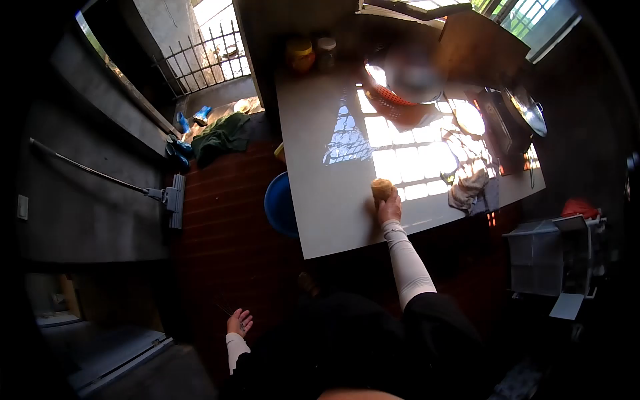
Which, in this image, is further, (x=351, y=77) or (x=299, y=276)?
(x=299, y=276)

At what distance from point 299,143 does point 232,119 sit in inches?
42.06

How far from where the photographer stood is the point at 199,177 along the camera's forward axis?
131.5 cm

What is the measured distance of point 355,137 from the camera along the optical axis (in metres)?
0.71

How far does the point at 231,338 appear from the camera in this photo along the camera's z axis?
422 millimetres

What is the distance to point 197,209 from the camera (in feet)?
4.07

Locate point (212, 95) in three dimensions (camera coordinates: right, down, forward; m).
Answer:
(-1.357, -1.263, 1.859)

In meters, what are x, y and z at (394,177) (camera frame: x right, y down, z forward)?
(0.228, -0.094, 0.692)

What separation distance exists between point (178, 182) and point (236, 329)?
47.66 inches

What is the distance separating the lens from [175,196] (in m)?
1.16

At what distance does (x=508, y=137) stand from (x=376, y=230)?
0.84 m

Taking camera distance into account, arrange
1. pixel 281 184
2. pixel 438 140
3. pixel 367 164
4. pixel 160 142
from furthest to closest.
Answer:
1. pixel 160 142
2. pixel 281 184
3. pixel 438 140
4. pixel 367 164

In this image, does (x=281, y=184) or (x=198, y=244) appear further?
(x=198, y=244)

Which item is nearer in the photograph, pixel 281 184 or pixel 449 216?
pixel 449 216

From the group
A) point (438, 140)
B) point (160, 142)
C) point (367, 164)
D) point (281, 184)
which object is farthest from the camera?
point (160, 142)

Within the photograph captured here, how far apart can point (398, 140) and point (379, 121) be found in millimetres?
105

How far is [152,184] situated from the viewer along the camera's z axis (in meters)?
1.11

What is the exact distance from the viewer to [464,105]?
768 mm

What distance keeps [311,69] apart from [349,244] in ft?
2.19

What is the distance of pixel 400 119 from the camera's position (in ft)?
2.52

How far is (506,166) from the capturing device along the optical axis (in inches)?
28.56

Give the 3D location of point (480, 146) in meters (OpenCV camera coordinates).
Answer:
(0.678, -0.260, 0.710)

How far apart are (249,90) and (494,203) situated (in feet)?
7.98
